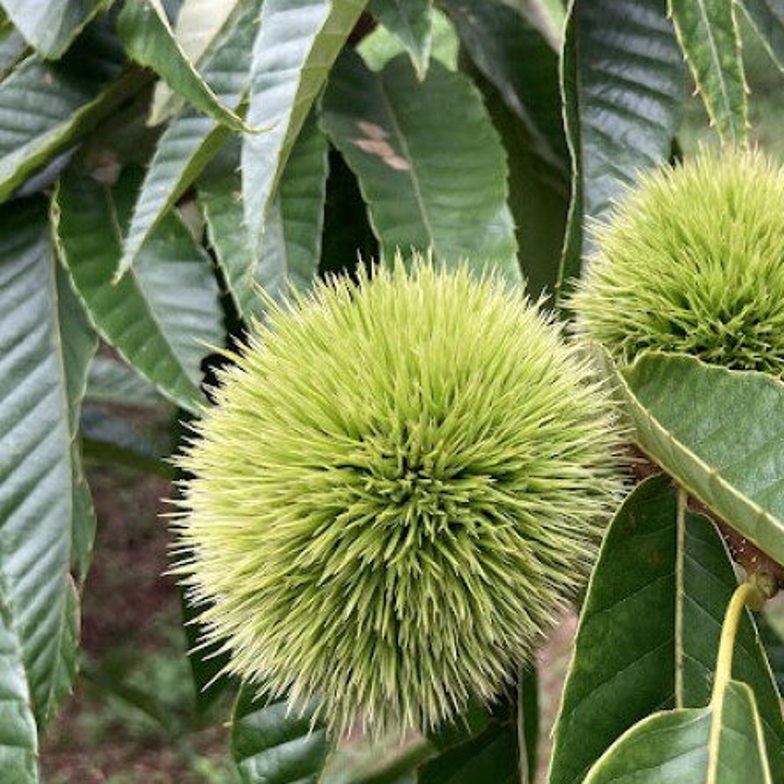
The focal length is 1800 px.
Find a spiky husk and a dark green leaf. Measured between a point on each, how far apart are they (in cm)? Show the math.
Spiky husk: at (395, 495), depth ≈ 27.7 cm
Dark green leaf: at (192, 131), depth ≈ 32.5 cm
Offset across the image ≈ 7.6 cm
Depth offset = 32.5 - 27.7 = 4.8 cm
Distance = √(offset across the image² + depth offset²) = √(7.6² + 4.8²) = 9.0 cm
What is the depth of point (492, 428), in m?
0.28
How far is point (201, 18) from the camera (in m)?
0.34
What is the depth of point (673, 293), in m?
0.30
